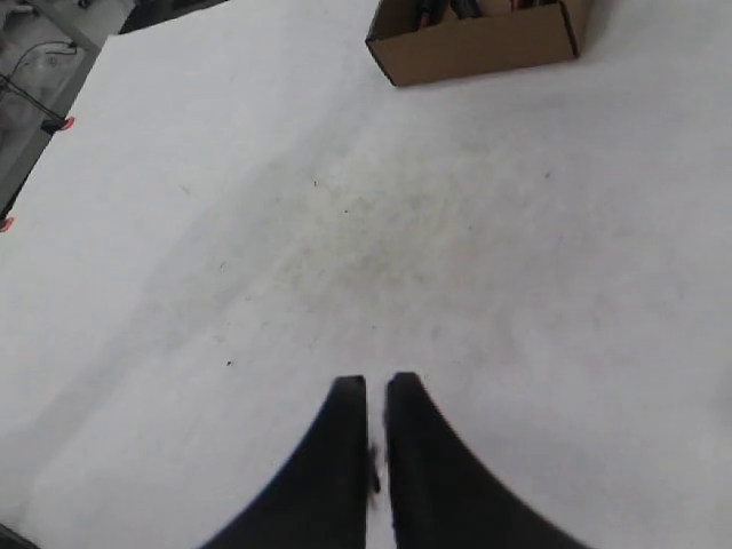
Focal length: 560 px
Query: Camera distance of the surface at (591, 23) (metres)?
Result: Relative to the camera, the surface at (591, 23) sits at a depth of 0.388 metres.
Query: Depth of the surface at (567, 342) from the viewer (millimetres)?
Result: The surface at (567, 342) lies at roughly 296 millimetres from the camera.
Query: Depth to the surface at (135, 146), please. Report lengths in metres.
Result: Looking through the camera, the surface at (135, 146) is about 0.622 metres away.
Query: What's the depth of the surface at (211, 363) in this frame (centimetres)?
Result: The camera sees the surface at (211, 363) at a depth of 41.6 centimetres.
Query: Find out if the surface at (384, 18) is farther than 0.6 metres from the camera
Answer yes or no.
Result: no
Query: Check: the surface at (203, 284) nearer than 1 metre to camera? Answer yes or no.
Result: yes
